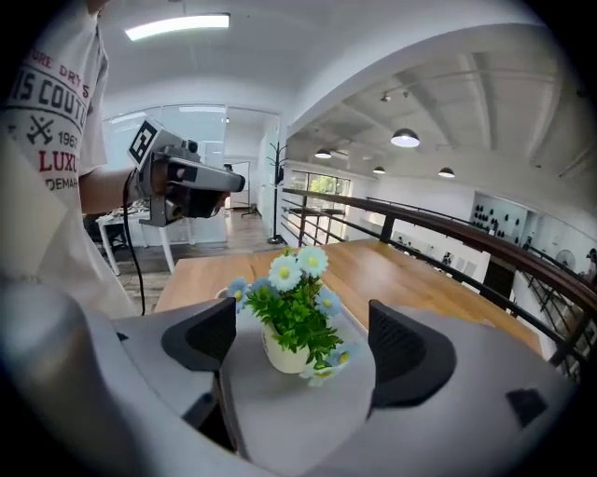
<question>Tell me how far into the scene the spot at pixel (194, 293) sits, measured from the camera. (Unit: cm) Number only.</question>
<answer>30.5</answer>
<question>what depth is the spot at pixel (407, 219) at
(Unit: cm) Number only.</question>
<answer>71.8</answer>
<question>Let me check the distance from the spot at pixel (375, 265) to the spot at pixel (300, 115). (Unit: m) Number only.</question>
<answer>2.291</answer>
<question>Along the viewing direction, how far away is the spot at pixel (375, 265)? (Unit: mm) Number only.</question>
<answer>518</answer>
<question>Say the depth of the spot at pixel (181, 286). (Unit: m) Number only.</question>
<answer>0.313</answer>
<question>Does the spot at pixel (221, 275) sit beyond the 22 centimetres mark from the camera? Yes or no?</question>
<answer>Yes</answer>
